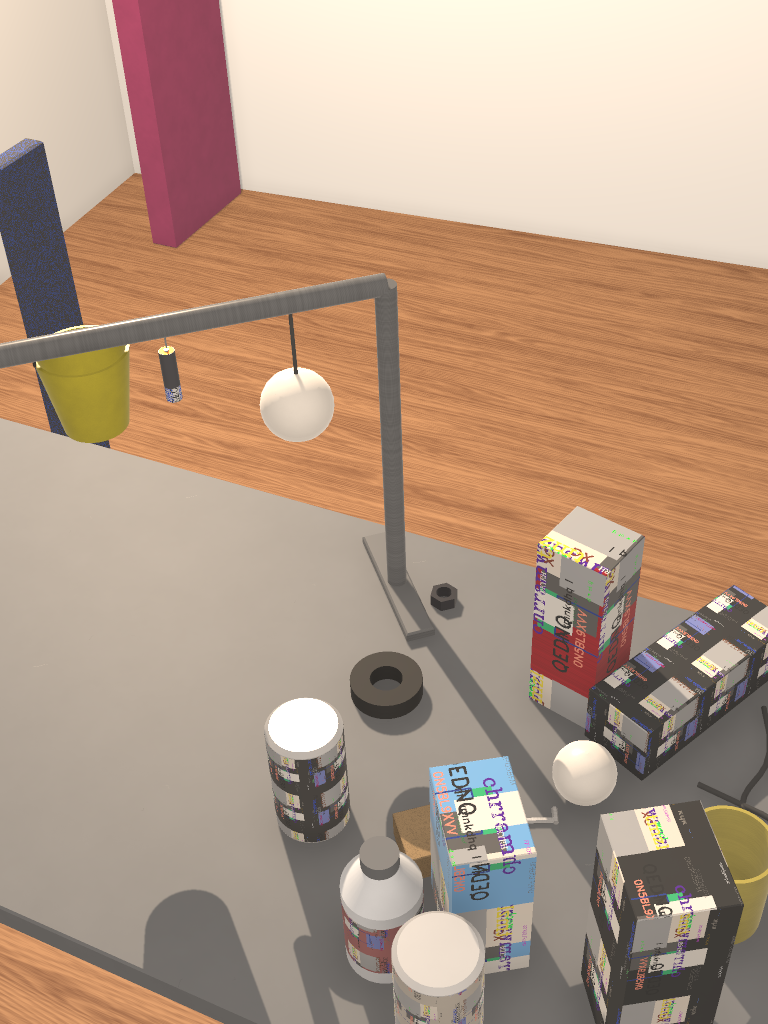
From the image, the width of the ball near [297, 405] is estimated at 6.6 centimetres.
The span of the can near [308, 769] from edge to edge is 6.3 centimetres.
